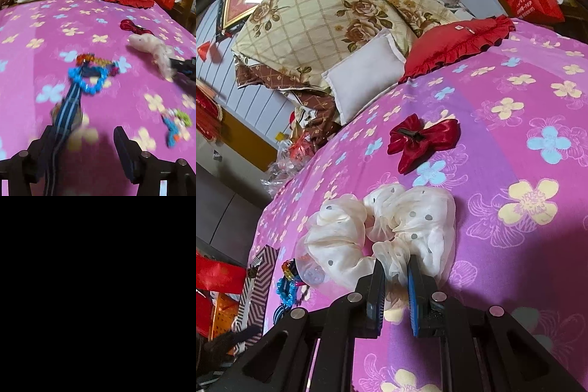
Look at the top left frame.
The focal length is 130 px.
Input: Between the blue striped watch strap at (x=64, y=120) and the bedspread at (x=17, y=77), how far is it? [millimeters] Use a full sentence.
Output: distance from the bedspread at (x=17, y=77) to the blue striped watch strap at (x=64, y=120) is roughly 125 millimeters
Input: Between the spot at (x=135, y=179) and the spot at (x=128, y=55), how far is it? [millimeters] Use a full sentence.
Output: distance from the spot at (x=128, y=55) to the spot at (x=135, y=179) is roughly 247 millimeters
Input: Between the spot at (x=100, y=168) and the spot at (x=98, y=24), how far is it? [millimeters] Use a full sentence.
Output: distance from the spot at (x=98, y=24) to the spot at (x=100, y=168) is roughly 355 millimeters
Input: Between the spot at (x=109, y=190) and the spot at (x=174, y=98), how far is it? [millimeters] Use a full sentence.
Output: distance from the spot at (x=174, y=98) to the spot at (x=109, y=190) is roughly 193 millimeters
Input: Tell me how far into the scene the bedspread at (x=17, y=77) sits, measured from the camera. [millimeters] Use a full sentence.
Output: Measured from the camera, the bedspread at (x=17, y=77) is 190 millimeters away.
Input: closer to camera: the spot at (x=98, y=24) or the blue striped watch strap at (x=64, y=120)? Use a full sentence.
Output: When the spot at (x=98, y=24) and the blue striped watch strap at (x=64, y=120) are compared by distance to the camera, the closer is the blue striped watch strap at (x=64, y=120).
